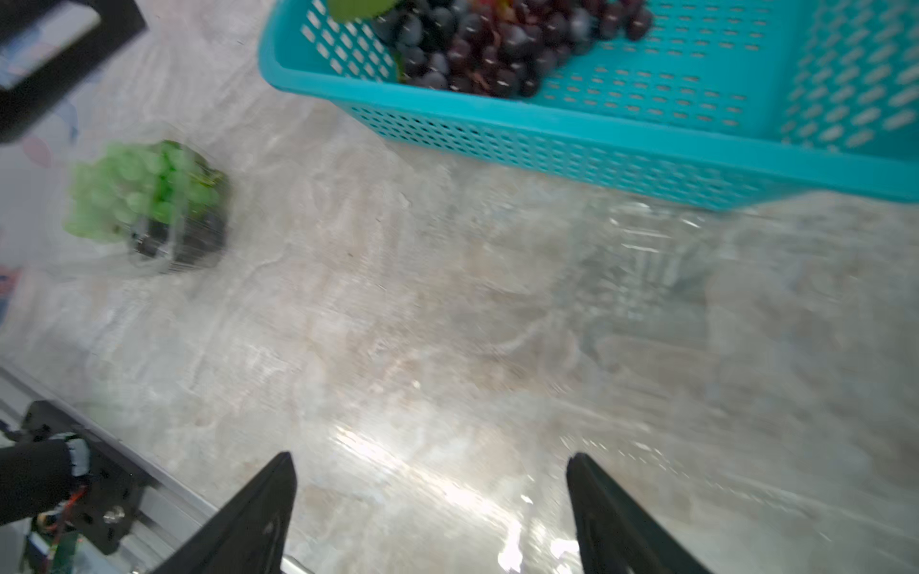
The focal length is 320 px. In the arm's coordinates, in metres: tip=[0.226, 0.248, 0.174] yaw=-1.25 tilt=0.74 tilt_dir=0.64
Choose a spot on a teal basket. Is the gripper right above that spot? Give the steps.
Teal basket: at (761, 102)
Going straight down, the gripper lands at: (504, 407)
Gap right in the picture ≈ 0.193 m
Gap up in the picture ≈ 0.204 m
Picture right, in the arm's axes = (cos(yaw), sin(yaw)) = (cos(-1.25), sin(-1.25)) = (0.315, -0.949)
Picture up, in the arm's axes = (-sin(yaw), cos(yaw)) = (0.949, 0.315)
Move = gap right × picture right + gap up × picture up = 0.193 × (0.315, -0.949) + 0.204 × (0.949, 0.315) = (0.254, -0.119) m
Target = tip + move = (0.226, 0.248) + (0.254, -0.119) = (0.480, 0.129) m
Length of the move = √(0.254² + (-0.119)²) = 0.280 m
Lined up (within 0.02 m)? 0.280 ≥ 0.02, so no
